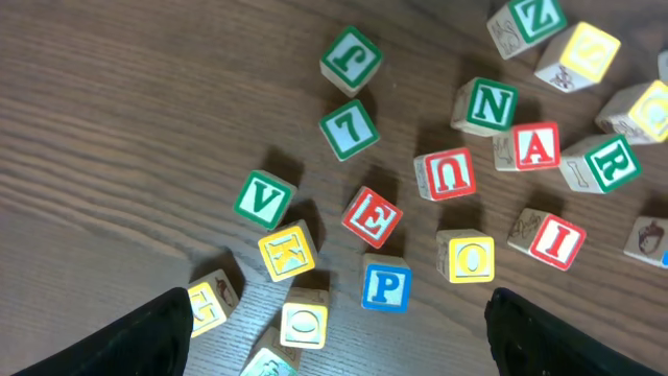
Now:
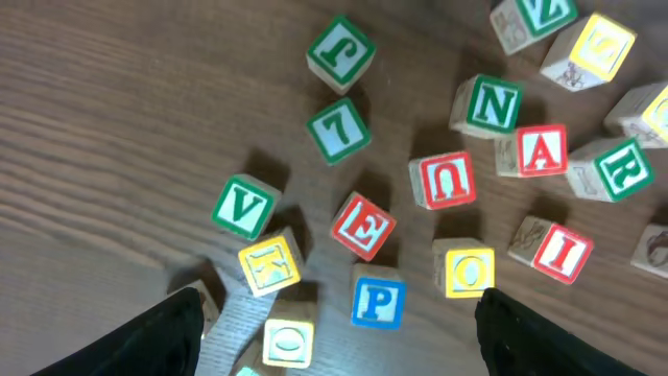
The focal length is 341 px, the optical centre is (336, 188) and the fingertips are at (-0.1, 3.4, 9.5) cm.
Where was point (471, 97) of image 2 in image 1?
[470, 98]
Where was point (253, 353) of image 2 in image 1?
[270, 337]
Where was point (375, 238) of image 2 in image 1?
[383, 227]
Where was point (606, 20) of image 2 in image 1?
[593, 28]
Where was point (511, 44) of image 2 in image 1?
[507, 50]
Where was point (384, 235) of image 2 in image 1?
[392, 225]
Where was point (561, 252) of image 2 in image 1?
[556, 240]
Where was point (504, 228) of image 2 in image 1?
[503, 219]
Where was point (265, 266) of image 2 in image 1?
[283, 254]
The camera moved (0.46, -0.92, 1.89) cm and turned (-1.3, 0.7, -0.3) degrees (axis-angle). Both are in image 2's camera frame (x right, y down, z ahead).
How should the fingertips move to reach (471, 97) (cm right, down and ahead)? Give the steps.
Same point in image 1: (470, 98)
Lens distortion: small
Without the rotation = (470, 98) rotated by (1.3, -0.7, 0.3) degrees = (467, 91)
Parallax in y = 91 - 97 = -6 px, too small to triangulate
Depth ≈ 19.7 cm
Right of the camera = (x - centre x) · depth / focal length = (471 - 336) · 19.7 / 341 = 7.8 cm
Down from the camera = (y - centre y) · depth / focal length = (97 - 188) · 19.7 / 341 = -5.3 cm
Offset = (right, down, depth) - fingertips = (7.8, -5.3, 19.7) - (-0.1, 3.4, 9.5) = (7.9, -8.7, 10.2) cm
Is that point where the fingertips would close? no
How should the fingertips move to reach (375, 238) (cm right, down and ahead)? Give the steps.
Same point in image 1: (383, 227)
Lens distortion: small
Without the rotation = (383, 227) rotated by (1.3, -0.7, 0.3) degrees = (378, 219)
Parallax in y = 219 - 238 = -19 px
Pixels from centre = 219 - 188 = 31 px
Depth = (focal length · move down - pixels from centre · move ahead) / parallax = (341 · (-0.92) - 31 · 1.89) / (-19) = (-313.72 - 58.59) / (-19) = -372.31 / (-19) = 19.6 cm
Right of the camera = (x - centre x) · depth / focal length = (375 - 336) · 19.6 / 341 = 2.2 cm
Down from the camera = (y - centre y) · depth / focal length = (238 - 188) · 19.6 / 341 = 2.9 cm
Offset = (right, down, depth) - fingertips = (2.2, 2.9, 19.6) - (-0.1, 3.4, 9.5) = (2.3, -0.5, 10.1) cm
Is that point where the fingertips would close? no
